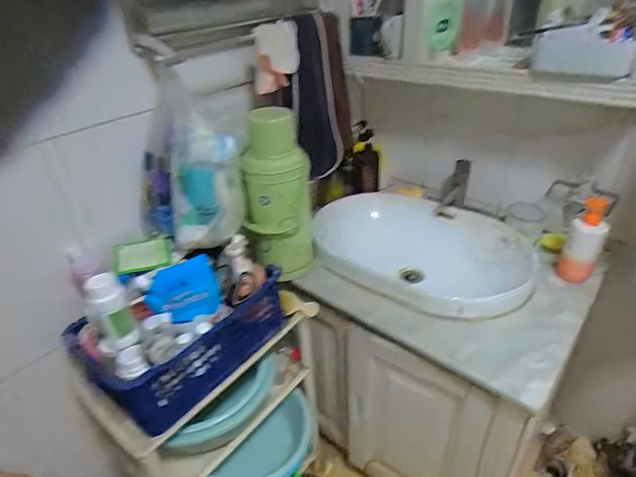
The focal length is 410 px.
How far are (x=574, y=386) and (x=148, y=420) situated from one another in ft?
4.409

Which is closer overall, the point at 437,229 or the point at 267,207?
the point at 267,207

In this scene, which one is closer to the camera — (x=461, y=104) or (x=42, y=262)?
(x=42, y=262)

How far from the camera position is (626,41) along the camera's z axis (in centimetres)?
80.1

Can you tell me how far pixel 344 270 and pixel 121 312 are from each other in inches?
20.51

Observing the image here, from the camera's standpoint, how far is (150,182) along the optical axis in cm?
86.1

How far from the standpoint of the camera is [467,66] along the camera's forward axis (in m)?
1.040

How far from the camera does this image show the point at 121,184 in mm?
854

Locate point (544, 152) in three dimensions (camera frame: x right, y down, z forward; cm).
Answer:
(62.2, -23.6, 112.5)

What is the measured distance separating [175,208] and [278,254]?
30.9 cm

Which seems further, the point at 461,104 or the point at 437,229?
the point at 461,104

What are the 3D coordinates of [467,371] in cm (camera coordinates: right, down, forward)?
(29.1, 26.0, 79.4)

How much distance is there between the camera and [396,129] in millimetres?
1460

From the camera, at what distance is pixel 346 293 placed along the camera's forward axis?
98.8 centimetres

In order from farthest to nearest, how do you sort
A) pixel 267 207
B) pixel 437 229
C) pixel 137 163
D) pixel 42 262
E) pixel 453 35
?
1. pixel 437 229
2. pixel 453 35
3. pixel 267 207
4. pixel 137 163
5. pixel 42 262

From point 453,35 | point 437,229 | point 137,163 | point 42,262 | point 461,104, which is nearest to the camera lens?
point 42,262

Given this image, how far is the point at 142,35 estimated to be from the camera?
31.62 inches

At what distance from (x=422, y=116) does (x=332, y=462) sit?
1.211 metres

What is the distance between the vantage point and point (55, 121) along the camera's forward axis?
776 mm

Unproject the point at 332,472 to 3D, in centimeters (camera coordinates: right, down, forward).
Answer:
(4.8, 77.6, 135.1)

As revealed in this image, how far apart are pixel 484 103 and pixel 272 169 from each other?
836 mm

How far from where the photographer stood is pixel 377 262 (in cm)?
120.2

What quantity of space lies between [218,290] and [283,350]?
37.1 cm
